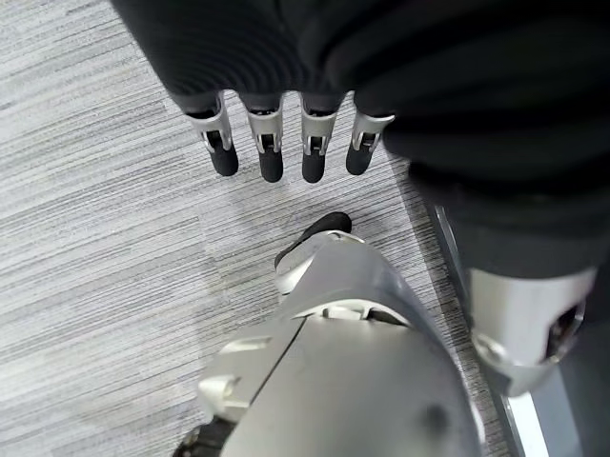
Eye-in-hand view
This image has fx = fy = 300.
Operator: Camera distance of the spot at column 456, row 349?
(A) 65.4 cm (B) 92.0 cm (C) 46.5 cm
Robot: (A)
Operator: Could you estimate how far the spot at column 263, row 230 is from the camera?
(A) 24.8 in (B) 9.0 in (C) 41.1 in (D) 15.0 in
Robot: (A)
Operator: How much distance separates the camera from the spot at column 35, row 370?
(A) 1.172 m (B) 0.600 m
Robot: (B)
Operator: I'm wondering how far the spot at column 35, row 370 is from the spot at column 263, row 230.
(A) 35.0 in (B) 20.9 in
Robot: (B)
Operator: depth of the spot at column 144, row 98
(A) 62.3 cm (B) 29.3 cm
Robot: (A)
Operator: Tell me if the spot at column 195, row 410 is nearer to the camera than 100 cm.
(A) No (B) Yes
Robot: (B)
